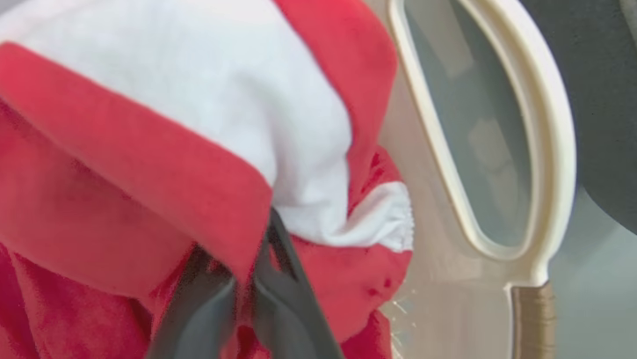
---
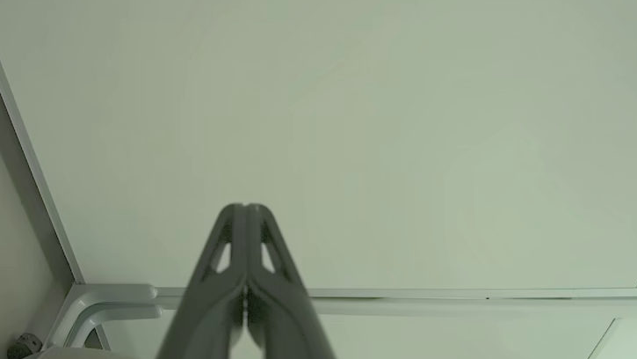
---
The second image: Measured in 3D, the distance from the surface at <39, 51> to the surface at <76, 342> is 23.5 inches.
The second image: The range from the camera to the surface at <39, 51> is 22.8 inches.
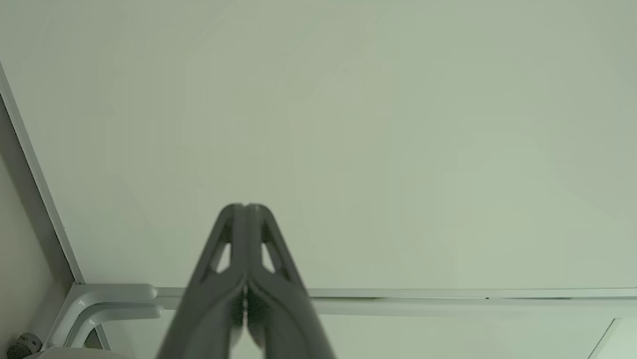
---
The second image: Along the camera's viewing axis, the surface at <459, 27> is 24.2 inches out.
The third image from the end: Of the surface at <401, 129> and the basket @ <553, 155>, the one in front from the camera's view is the basket @ <553, 155>.
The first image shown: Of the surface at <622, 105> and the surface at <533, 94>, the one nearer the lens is the surface at <533, 94>.
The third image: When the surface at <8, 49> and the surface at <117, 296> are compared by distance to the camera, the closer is the surface at <8, 49>.
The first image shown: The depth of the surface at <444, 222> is 6.8 inches.
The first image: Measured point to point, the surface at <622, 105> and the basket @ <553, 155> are 9.3 inches apart.
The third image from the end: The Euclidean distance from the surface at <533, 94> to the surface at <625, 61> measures 8.9 inches.
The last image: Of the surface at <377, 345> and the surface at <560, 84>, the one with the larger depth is the surface at <377, 345>.
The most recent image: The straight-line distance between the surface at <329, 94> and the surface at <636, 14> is 15.5 inches.
